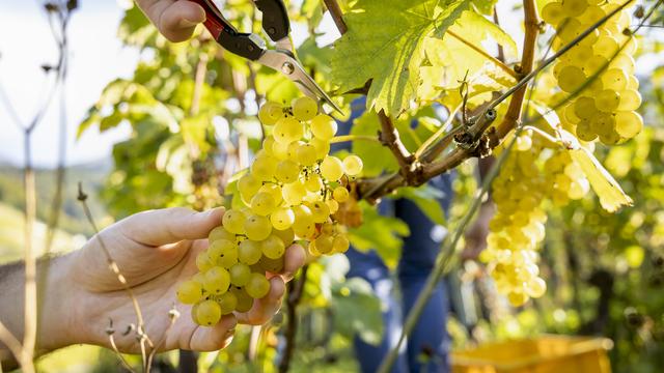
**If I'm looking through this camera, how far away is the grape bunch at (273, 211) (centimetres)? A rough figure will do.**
about 65cm

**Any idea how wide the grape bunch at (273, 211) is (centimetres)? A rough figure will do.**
about 8cm

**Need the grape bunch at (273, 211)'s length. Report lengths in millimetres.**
about 160mm

